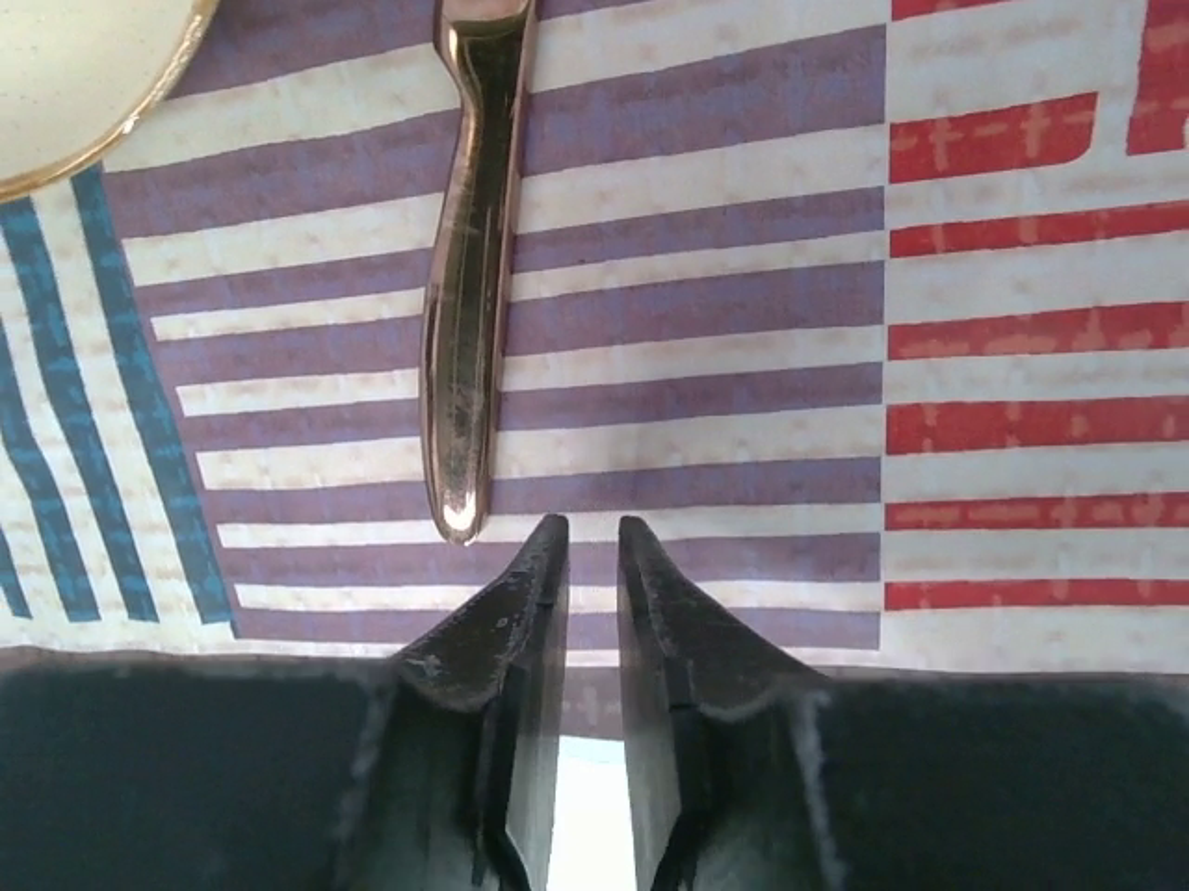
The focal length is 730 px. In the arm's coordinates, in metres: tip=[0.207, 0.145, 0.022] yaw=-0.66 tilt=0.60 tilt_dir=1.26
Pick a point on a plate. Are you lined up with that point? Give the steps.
Plate: at (88, 65)
Going straight down, the gripper lands at: (605, 501)
Offset right in the image ≈ -0.100 m
Offset up in the image ≈ 0.088 m
Image right, in the arm's axes = (cos(yaw), sin(yaw)) = (cos(-0.66), sin(-0.66)) = (0.790, -0.613)
Image up, in the arm's axes = (-sin(yaw), cos(yaw)) = (0.613, 0.790)
Move = offset right × image right + offset up × image up = -0.100 × (0.790, -0.613) + 0.088 × (0.613, 0.790) = (-0.025, 0.131) m
New position = tip + move = (0.207, 0.145) + (-0.025, 0.131) = (0.182, 0.276) m
Length of the move = √((-0.025)² + 0.131²) = 0.133 m
Lined up (within 0.02 m)? 0.133 ≥ 0.02, so no
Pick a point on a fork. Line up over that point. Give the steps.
Fork: at (480, 36)
Going straight down, the gripper lands at: (605, 501)
Offset right in the image ≈ -0.024 m
Offset up in the image ≈ 0.093 m
Image right, in the arm's axes = (cos(yaw), sin(yaw)) = (cos(-0.66), sin(-0.66)) = (0.790, -0.613)
Image up, in the arm's axes = (-sin(yaw), cos(yaw)) = (0.613, 0.790)
Move = offset right × image right + offset up × image up = -0.024 × (0.790, -0.613) + 0.093 × (0.613, 0.790) = (0.038, 0.088) m
New position = tip + move = (0.207, 0.145) + (0.038, 0.088) = (0.245, 0.233) m
Length of the move = √(0.038² + 0.088²) = 0.096 m
Lined up to begin with (within 0.02 m)? 0.096 ≥ 0.02, so no
